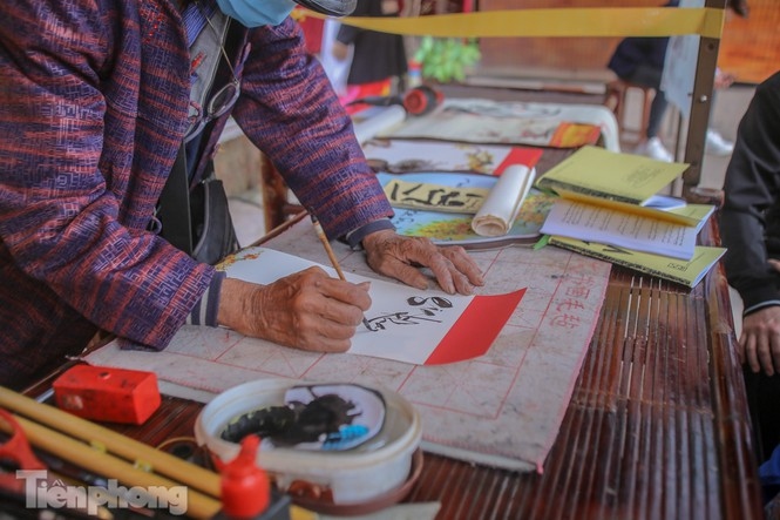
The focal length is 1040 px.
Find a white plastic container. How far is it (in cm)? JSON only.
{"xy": [319, 466], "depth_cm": 88.0}
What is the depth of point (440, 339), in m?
1.09
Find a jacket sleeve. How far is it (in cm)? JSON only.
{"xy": [306, 132], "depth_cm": 134.6}
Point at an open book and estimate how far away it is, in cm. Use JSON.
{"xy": [622, 184], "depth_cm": 140.3}
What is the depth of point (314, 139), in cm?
134.3
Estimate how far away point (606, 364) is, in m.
1.06
